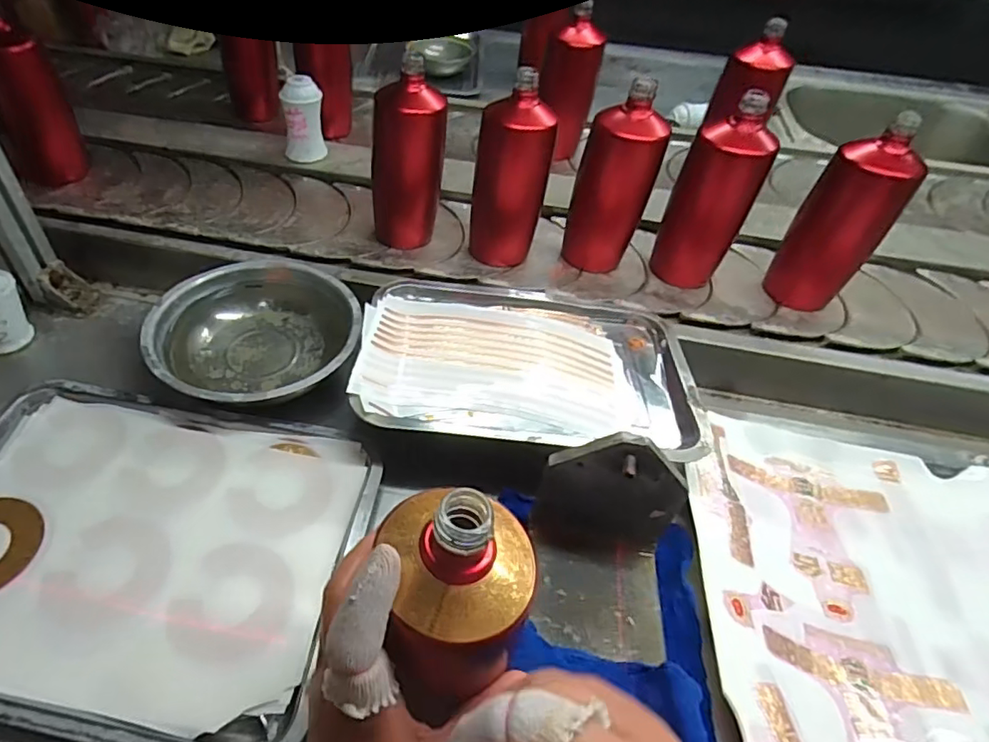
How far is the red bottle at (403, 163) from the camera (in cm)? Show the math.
Edge pixels: (412, 51), (403, 250)
Actual size ≈ 22.9 cm
Apparent size = √((412 − 403)² + (250 − 51)²) = 199 px
Focal length ≈ 560 px
Distance from the camera = focal length × actual size / apparent size = 560 × 22.9 / 199 = 64.4 cm
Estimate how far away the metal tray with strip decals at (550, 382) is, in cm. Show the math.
Edge pixels: (352, 371), (704, 411)
Actual size ≈ 33.6 cm
Apparent size = √((704 − 352)² + (411 − 371)²) = 354 px
Distance from the camera = focal length × actual size / apparent size = 560 × 33.6 / 354 = 53.2 cm
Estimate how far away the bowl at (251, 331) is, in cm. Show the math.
Edge pixels: (139, 333), (361, 331)
Actual size ≈ 22.1 cm
Apparent size = √((361 − 139)² + (333 − 331)²) = 222 px
Distance from the camera = focal length × actual size / apparent size = 560 × 22.1 / 222 = 55.7 cm
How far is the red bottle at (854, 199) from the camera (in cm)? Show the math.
Edge pixels: (915, 111), (785, 308)
Actual size ≈ 25.3 cm
Apparent size = √((915 − 785)² + (308 − 111)²) = 236 px
Distance from the camera = focal length × actual size / apparent size = 560 × 25.3 / 236 = 60.0 cm
